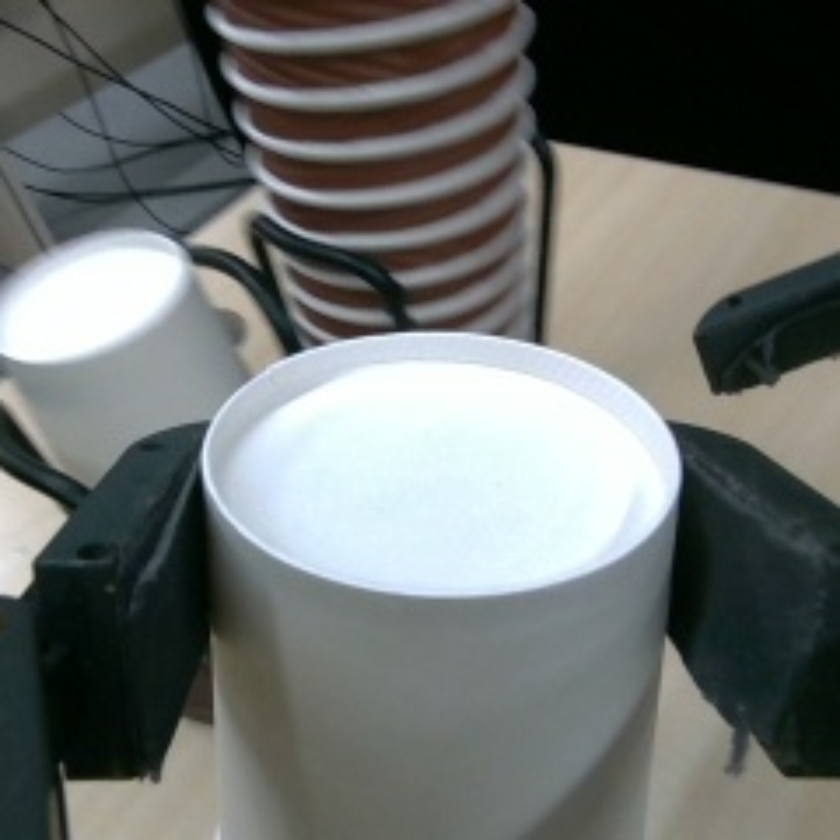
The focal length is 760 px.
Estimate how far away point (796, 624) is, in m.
0.072
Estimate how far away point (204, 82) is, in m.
1.803
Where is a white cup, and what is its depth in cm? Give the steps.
Position in the image: (99, 323)
Edges: (21, 395), (202, 295)
Size in the image = sqrt((202 - 21)^2 + (395 - 295)^2) = 207 px
True size: about 5.0 cm
Depth = focal length * true size / size in the image = 760 * 5.0 / 207 = 18.4 cm
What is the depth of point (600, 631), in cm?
7.8
